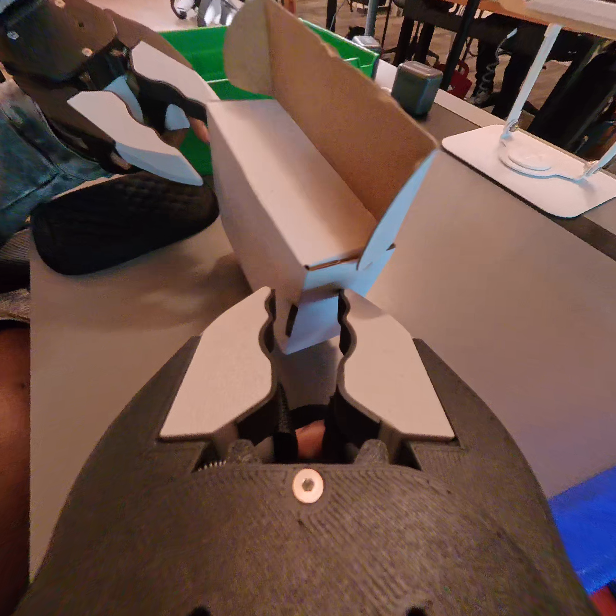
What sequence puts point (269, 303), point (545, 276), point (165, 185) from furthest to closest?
point (165, 185), point (545, 276), point (269, 303)

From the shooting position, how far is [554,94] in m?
1.39

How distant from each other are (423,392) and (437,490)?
0.091 feet

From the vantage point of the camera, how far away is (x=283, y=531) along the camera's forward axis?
0.144 feet

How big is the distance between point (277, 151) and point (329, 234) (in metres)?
0.07

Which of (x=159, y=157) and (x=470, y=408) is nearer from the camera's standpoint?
(x=470, y=408)

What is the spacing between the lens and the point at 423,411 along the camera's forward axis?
0.224 feet

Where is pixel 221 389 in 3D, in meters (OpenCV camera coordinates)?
(-0.025, 0.023, 0.074)

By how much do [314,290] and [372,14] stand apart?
945 mm

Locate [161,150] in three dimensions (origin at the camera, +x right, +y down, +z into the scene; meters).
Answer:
(-0.101, -0.109, 0.178)

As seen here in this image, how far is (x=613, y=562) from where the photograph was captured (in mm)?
104

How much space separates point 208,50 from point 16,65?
0.35 m

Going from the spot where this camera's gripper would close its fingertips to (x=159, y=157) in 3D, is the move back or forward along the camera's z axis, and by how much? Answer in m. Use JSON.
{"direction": "forward", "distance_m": 0.035}

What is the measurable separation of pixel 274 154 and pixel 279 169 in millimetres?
14

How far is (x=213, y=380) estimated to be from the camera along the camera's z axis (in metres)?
0.08

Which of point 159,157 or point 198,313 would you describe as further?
point 198,313

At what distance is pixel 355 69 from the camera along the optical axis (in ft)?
0.35

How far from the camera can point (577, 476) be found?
0.586ft

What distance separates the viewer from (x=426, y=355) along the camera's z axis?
3.39 inches

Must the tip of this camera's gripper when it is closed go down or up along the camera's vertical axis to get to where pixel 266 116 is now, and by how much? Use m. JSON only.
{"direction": "up", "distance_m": 0.116}

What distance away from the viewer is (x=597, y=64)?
1.27 m

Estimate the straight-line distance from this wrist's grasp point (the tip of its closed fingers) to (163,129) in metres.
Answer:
0.21

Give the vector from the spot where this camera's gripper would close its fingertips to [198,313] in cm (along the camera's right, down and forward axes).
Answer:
(-10.1, 1.3, 9.4)

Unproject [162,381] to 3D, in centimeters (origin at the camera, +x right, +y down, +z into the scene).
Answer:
(-4.3, 2.2, 7.6)

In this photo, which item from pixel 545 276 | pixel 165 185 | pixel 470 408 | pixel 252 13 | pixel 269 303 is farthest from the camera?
pixel 165 185

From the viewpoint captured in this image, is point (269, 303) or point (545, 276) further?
point (545, 276)

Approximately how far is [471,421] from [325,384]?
14.8cm
